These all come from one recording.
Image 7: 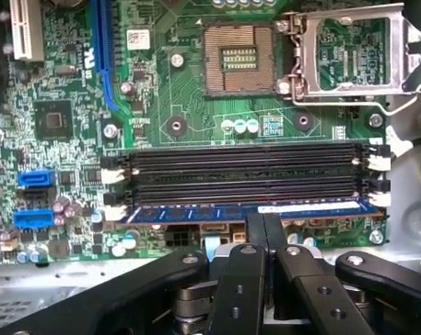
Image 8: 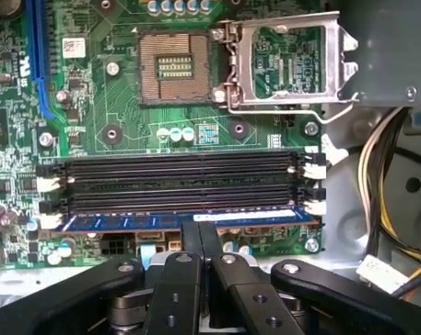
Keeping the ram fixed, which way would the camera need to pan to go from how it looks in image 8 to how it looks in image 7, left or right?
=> Left
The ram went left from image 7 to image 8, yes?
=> Yes
